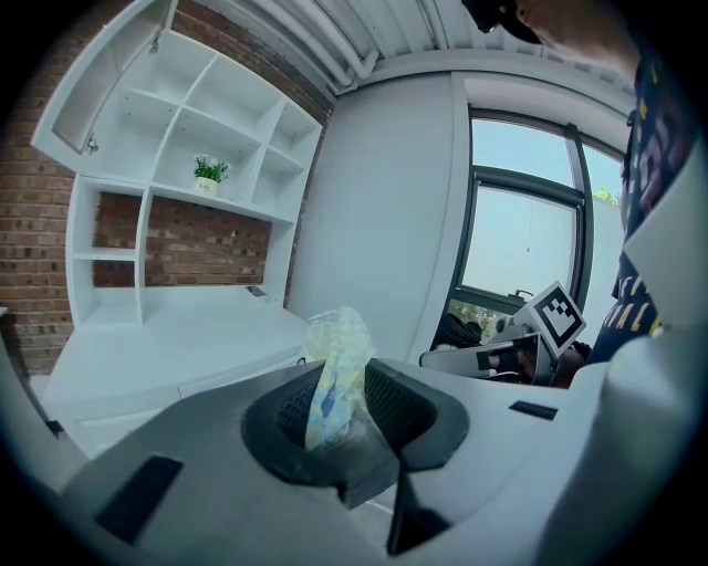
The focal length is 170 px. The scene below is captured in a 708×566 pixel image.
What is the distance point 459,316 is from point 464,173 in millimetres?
894

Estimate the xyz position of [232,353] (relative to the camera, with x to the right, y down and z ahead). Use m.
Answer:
(-0.403, 0.245, 0.460)

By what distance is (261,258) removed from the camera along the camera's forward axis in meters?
1.095

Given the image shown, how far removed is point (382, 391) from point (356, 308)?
0.980 meters

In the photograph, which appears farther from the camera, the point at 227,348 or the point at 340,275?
the point at 340,275

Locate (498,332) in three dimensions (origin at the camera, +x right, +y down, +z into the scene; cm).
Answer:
(19.8, 7.2, 18.1)

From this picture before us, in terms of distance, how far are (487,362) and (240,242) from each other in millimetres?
1218

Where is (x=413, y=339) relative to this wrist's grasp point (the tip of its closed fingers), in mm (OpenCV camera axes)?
(329, 289, 782)

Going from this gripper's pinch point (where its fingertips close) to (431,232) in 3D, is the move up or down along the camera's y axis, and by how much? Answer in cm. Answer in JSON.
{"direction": "up", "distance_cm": 31.0}

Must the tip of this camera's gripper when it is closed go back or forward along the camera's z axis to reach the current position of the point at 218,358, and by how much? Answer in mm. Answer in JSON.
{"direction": "forward", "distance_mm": 299}

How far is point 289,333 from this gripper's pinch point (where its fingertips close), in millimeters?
685

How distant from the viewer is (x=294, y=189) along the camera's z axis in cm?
88.2

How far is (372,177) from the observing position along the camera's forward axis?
996mm

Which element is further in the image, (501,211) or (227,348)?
(501,211)

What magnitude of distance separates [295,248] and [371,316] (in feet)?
2.712

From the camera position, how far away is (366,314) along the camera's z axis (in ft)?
3.364

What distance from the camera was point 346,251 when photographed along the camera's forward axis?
109.0cm

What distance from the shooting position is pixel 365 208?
102.0 centimetres

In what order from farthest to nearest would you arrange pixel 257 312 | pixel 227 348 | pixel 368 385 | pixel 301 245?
pixel 301 245, pixel 257 312, pixel 227 348, pixel 368 385

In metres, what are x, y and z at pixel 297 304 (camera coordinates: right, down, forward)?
(-0.470, 0.204, 1.336)

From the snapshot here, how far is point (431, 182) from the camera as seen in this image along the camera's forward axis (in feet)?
2.708

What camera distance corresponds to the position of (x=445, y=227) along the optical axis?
0.801 m

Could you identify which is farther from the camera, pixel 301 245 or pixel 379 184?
pixel 301 245

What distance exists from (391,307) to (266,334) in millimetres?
668

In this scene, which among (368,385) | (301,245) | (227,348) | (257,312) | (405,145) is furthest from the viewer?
(301,245)

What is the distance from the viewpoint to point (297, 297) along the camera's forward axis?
1.335m

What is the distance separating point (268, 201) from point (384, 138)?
899mm
